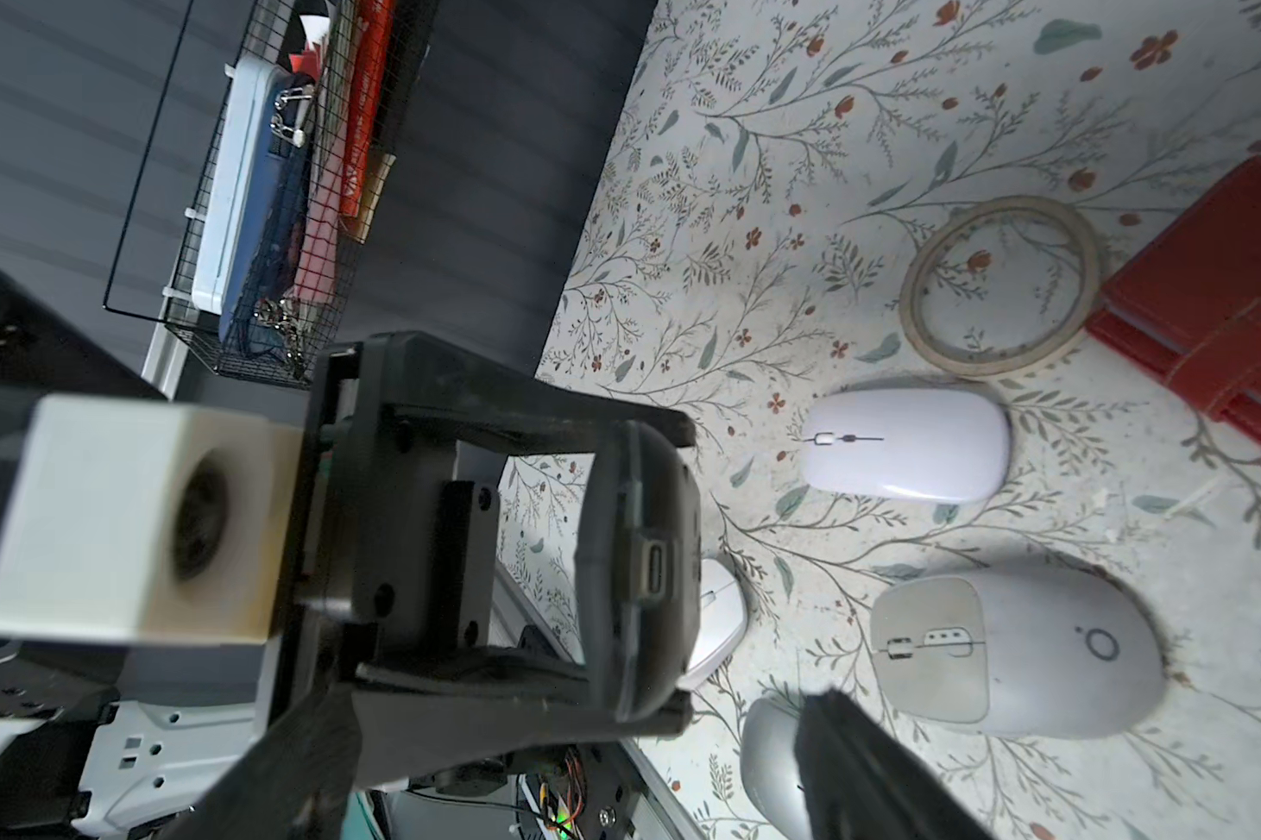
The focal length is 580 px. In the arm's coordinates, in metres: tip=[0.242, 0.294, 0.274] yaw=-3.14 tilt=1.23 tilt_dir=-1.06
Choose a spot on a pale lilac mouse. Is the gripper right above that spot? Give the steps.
Pale lilac mouse: pixel (906, 440)
Where the gripper would land: (1105, 730)
Error right in the picture ≈ -0.040 m
Error up in the picture ≈ 0.125 m
Picture right, in the arm's axes = (cos(yaw), sin(yaw)) = (cos(-3.14), sin(-3.14)) = (-1.000, -0.002)
Picture up, in the arm's axes = (-sin(yaw), cos(yaw)) = (0.002, -1.000)
Move = error right × picture right + error up × picture up = -0.040 × (-1.000, -0.002) + 0.125 × (0.002, -1.000) = (0.040, -0.125) m
Goal = tip + move = (0.242, 0.294) + (0.040, -0.125) = (0.282, 0.169) m
Length of the move = √(0.040² + (-0.125)²) = 0.131 m
Lined up (within 0.02 m)? 0.131 ≥ 0.02, so no
